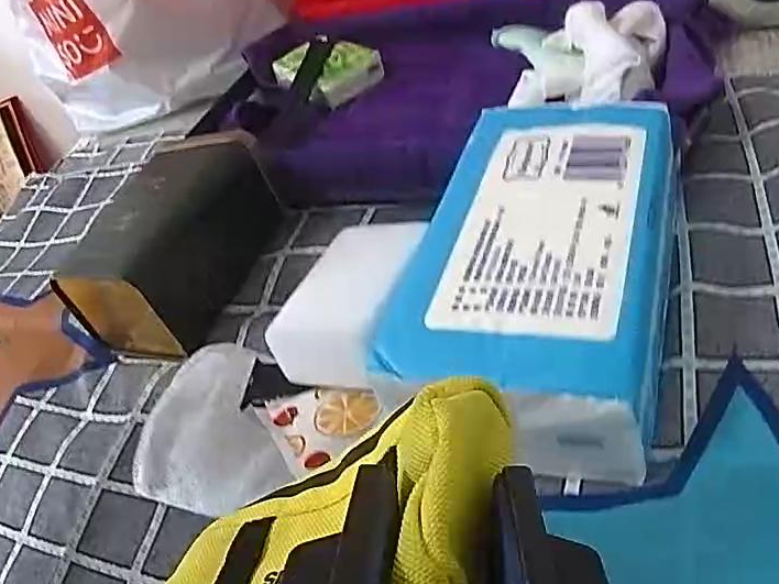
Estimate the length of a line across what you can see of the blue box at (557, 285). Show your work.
Physical size ~ 9.3 cm
Edge pixels: (405, 270), (664, 296)
Size in pixels = sqrt((664 - 405)**2 + (296 - 270)**2) = 260 px
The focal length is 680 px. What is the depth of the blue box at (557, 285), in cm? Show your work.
Depth = focal length * physical size / size in pixels = 680 * 9.3 / 260 = 24.3 cm
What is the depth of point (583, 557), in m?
0.095
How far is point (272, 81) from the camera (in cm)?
50.8
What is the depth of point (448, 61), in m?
0.477
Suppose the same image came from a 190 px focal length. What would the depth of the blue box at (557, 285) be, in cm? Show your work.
Depth = focal length * physical size / size in pixels = 190 * 9.3 / 260 = 6.8 cm
